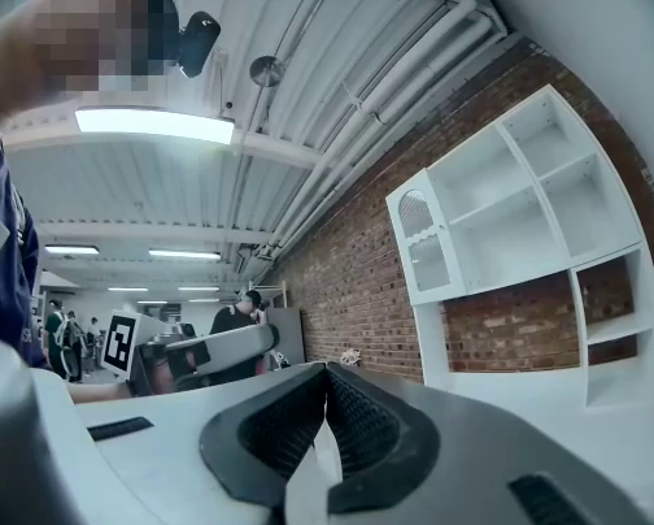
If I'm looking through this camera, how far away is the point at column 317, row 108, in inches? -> 56.3 inches.
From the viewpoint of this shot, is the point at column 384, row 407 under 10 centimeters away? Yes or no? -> Yes.
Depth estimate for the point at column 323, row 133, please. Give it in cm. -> 169.5 centimeters.
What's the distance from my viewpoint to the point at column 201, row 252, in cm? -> 293.6 centimeters.
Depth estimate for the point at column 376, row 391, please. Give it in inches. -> 3.0 inches.
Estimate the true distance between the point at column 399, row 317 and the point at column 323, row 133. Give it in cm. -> 178.1 centimeters.
